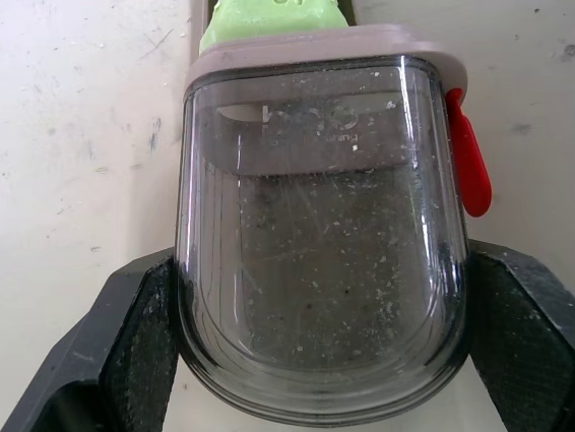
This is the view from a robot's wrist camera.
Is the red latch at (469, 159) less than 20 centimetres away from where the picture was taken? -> Yep.
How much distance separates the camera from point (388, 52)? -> The camera is 8.9 centimetres from point (388, 52).
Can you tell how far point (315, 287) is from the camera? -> Point (315, 287) sits about 8.3 centimetres away.
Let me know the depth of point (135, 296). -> Around 7.2 centimetres.
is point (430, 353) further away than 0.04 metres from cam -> Yep.
